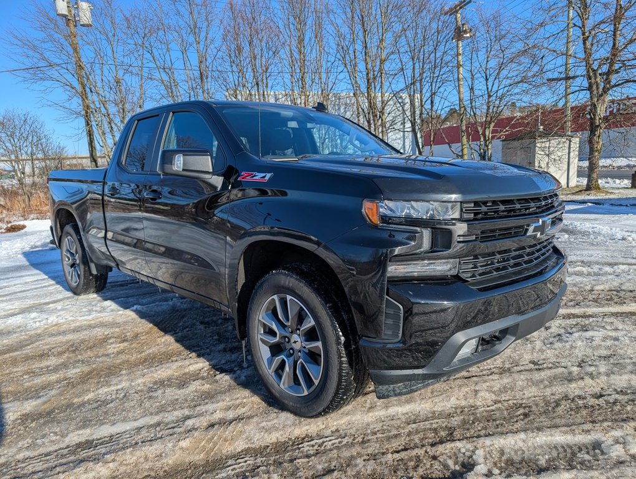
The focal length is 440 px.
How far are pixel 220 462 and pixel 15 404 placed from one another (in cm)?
165

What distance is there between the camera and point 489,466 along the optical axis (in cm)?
206

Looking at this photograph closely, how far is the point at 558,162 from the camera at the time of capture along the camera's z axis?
1752 centimetres

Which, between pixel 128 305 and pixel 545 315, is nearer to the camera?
pixel 545 315

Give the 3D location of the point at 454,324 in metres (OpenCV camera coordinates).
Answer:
(0.63, 0.39, 2.06)

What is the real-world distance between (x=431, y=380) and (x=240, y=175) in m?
1.63

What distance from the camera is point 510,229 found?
7.70 ft

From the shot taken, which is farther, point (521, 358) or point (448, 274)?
point (521, 358)

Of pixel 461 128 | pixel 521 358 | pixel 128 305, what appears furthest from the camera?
pixel 461 128

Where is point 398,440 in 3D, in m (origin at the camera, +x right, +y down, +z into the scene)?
(0.42, 1.05, 2.32)

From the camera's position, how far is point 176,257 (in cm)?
336

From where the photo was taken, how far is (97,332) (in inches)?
163

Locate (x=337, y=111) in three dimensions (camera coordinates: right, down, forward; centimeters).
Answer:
(74, -499, 1741)

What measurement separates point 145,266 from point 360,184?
7.95ft

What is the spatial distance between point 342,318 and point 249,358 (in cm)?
139

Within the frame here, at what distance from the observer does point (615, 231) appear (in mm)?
7258

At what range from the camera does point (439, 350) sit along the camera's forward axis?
2.09m

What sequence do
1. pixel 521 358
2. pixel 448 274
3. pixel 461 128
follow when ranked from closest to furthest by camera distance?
pixel 448 274, pixel 521 358, pixel 461 128

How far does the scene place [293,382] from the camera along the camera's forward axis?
2598mm

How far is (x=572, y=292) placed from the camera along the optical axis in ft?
14.6

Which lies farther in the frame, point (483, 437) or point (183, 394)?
point (183, 394)

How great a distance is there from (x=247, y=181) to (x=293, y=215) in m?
0.50

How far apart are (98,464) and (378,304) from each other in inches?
64.6
